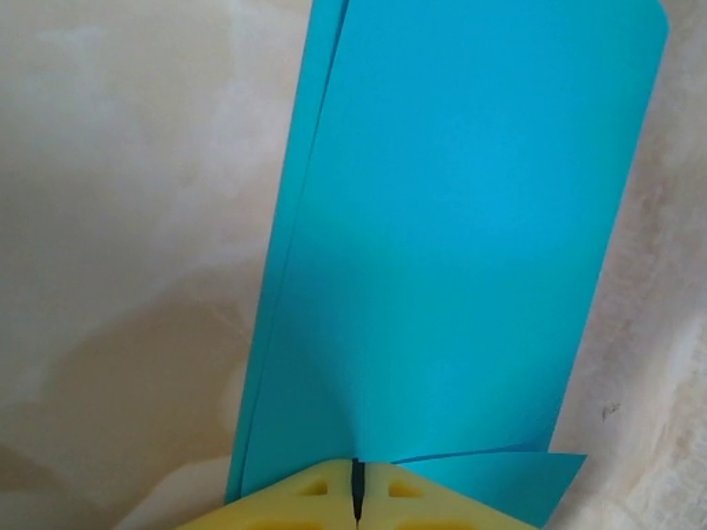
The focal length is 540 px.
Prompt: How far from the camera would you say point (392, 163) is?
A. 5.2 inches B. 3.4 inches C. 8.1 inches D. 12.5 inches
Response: B.

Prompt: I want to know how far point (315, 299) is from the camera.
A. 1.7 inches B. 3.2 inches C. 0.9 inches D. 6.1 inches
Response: B.

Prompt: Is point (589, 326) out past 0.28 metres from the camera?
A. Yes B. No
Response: B.

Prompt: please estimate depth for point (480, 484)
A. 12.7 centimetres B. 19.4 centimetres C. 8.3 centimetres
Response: A.

